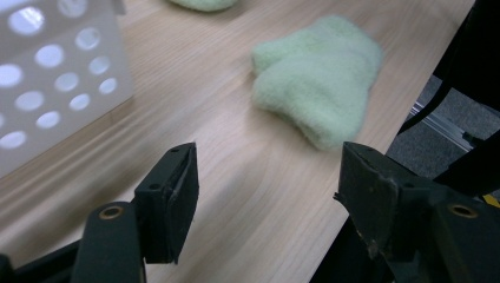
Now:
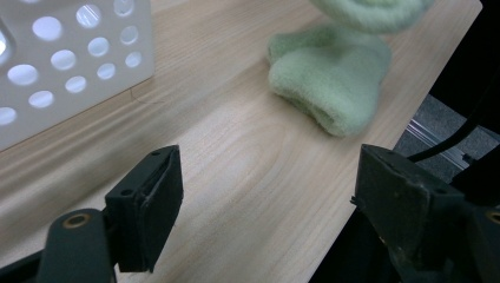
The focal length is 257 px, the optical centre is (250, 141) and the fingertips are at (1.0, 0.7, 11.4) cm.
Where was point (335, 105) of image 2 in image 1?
[321, 122]
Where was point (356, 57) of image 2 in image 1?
[343, 65]
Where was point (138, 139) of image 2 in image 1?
[121, 167]
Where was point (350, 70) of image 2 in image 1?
[336, 81]
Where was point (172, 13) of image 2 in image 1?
[151, 22]
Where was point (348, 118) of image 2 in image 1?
[334, 134]
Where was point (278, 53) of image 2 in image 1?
[263, 64]
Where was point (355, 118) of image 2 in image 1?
[341, 133]
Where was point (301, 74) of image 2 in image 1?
[284, 90]
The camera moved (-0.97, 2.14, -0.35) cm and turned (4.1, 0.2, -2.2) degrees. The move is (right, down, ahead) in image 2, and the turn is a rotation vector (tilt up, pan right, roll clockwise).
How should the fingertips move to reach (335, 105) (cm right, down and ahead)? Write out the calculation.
Match in image 1: (321, 122)
Lens distortion: small
With the camera's turn undone = (321, 122) rotated by (-4.1, -0.2, 2.2) degrees = (320, 143)
Parallax in y = 143 - 105 = 38 px
Pixels from centre = 143 - 141 = 2 px
Depth = (focal length * move down - pixels from centre * move ahead) / parallax = (257 * 2.14 - 2 * (-0.35)) / 38 = (549.98 - (-0.7)) / 38 = 550.68 / 38 = 14.5 cm
Right of the camera = (x - centre x) * depth / focal length = (335 - 250) * 14.5 / 257 = 4.8 cm
Down from the camera = (y - centre y) * depth / focal length = (105 - 141) * 14.5 / 257 = -2.0 cm
Offset = (right, down, depth) - fingertips = (4.8, -2.0, 14.5) - (1.0, 0.7, 11.4) = (3.8, -2.7, 3.1) cm
If I closed now, would that point be between the fingertips? no
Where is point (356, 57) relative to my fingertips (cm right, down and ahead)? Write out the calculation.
Match in image 1: (343, 65)
Lens distortion: small
With the camera's turn undone = (343, 65) rotated by (-4.1, -0.2, 2.2) degrees = (343, 88)
Parallax in y = 88 - 57 = 31 px
Pixels from centre = 88 - 141 = -53 px
Depth = (focal length * move down - pixels from centre * move ahead) / parallax = (257 * 2.14 - (-53) * (-0.35)) / 31 = (549.98 - 18.55) / 31 = 531.43 / 31 = 17.1 cm
Right of the camera = (x - centre x) * depth / focal length = (356 - 250) * 17.1 / 257 = 7.1 cm
Down from the camera = (y - centre y) * depth / focal length = (57 - 141) * 17.1 / 257 = -5.6 cm
Offset = (right, down, depth) - fingertips = (7.1, -5.6, 17.1) - (1.0, 0.7, 11.4) = (6.1, -6.3, 5.7) cm
If I closed now, would that point be between the fingertips? no
